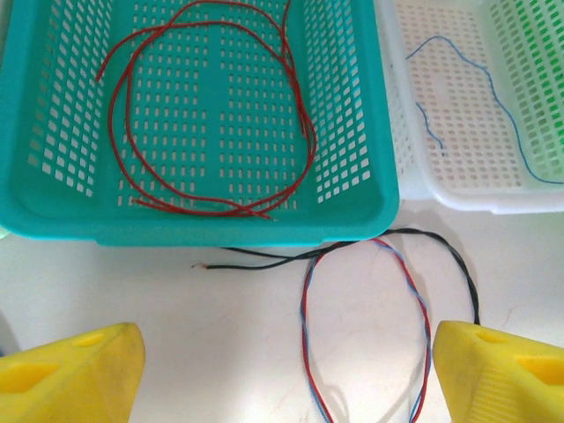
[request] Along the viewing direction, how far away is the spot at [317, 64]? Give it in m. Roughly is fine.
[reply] roughly 0.36 m
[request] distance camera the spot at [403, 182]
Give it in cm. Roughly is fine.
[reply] roughly 32 cm
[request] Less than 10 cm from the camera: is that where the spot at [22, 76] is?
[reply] no
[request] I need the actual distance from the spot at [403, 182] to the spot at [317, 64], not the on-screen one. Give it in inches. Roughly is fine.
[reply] roughly 6 in
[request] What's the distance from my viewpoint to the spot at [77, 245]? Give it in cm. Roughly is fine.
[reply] roughly 29 cm
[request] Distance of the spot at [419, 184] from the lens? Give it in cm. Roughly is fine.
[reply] roughly 28 cm
